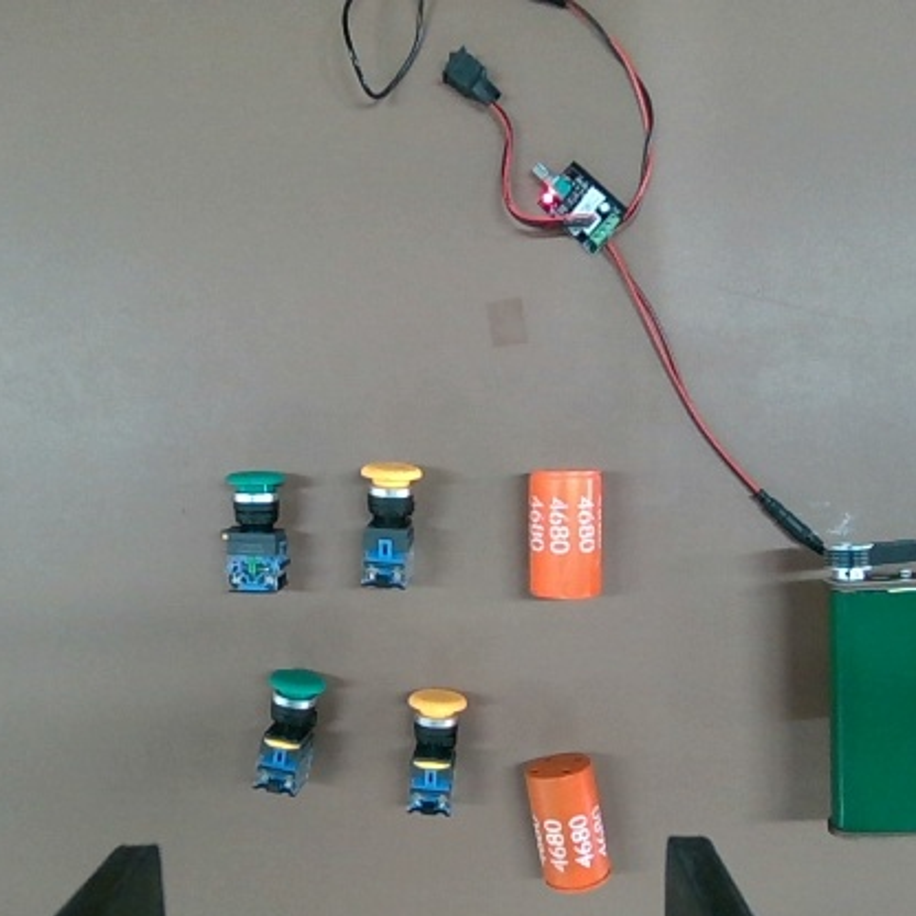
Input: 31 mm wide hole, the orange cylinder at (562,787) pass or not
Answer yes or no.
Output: no
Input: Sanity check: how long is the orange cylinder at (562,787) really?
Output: 86 mm
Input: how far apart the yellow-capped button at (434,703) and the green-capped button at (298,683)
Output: 92 mm
